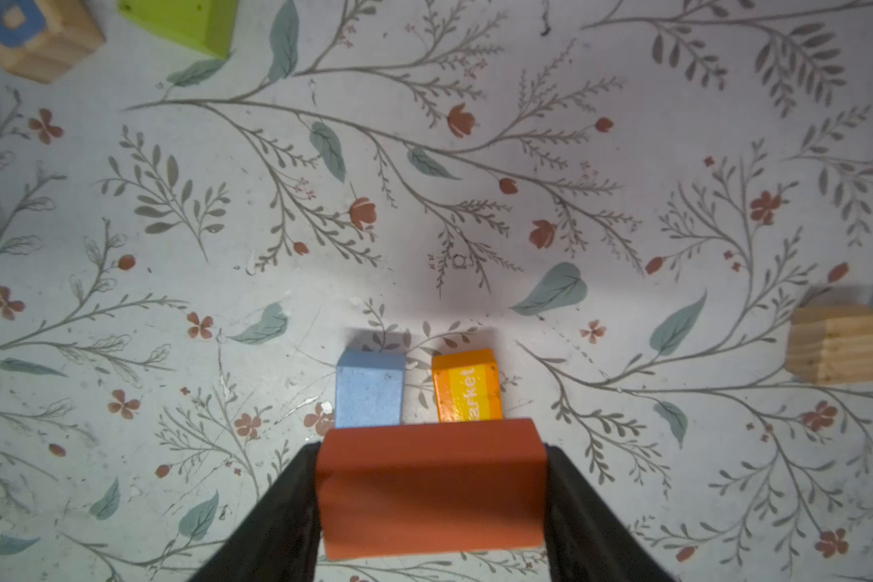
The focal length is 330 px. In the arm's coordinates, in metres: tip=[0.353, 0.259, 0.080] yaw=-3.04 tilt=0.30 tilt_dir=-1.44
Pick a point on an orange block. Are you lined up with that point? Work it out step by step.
Orange block: at (421, 487)
Where the gripper would land: (429, 465)
Error right in the picture ≈ -0.002 m
Error up in the picture ≈ 0.000 m
Picture right, in the arm's axes = (cos(yaw), sin(yaw)) = (cos(-3.04), sin(-3.04)) = (-0.995, -0.101)
Picture up, in the arm's axes = (-sin(yaw), cos(yaw)) = (0.101, -0.995)
Move = error right × picture right + error up × picture up = -0.002 × (-0.995, -0.101) + 0.000 × (0.101, -0.995) = (0.002, 0.000) m
Target = tip + move = (0.353, 0.259) + (0.002, 0.000) = (0.355, 0.259) m
Distance to move = √(0.002² + 0.000²) = 0.002 m
Lined up (within 0.02 m)? 0.002 < 0.02, so yes
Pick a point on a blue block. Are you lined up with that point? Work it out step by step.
Blue block: at (368, 371)
Where the gripper would land: (429, 465)
Error right in the picture ≈ -0.026 m
Error up in the picture ≈ 0.005 m
Picture right, in the arm's axes = (cos(yaw), sin(yaw)) = (cos(-3.04), sin(-3.04)) = (-0.995, -0.101)
Picture up, in the arm's axes = (-sin(yaw), cos(yaw)) = (0.101, -0.995)
Move = error right × picture right + error up × picture up = -0.026 × (-0.995, -0.101) + 0.005 × (0.101, -0.995) = (0.026, -0.002) m
Target = tip + move = (0.353, 0.259) + (0.026, -0.002) = (0.379, 0.257) m
Distance to move = √(0.026² + (-0.002)²) = 0.026 m
Lined up (within 0.02 m)? 0.026 ≥ 0.02, so no
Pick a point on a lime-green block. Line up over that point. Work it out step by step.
Lime-green block: at (189, 14)
Where the gripper would land: (429, 465)
Error right in the picture ≈ -0.082 m
Error up in the picture ≈ 0.129 m
Picture right, in the arm's axes = (cos(yaw), sin(yaw)) = (cos(-3.04), sin(-3.04)) = (-0.995, -0.101)
Picture up, in the arm's axes = (-sin(yaw), cos(yaw)) = (0.101, -0.995)
Move = error right × picture right + error up × picture up = -0.082 × (-0.995, -0.101) + 0.129 × (0.101, -0.995) = (0.095, -0.120) m
Target = tip + move = (0.353, 0.259) + (0.095, -0.120) = (0.448, 0.139) m
Distance to move = √(0.095² + (-0.120)²) = 0.153 m
Lined up to begin with (within 0.02 m)? 0.153 ≥ 0.02, so no
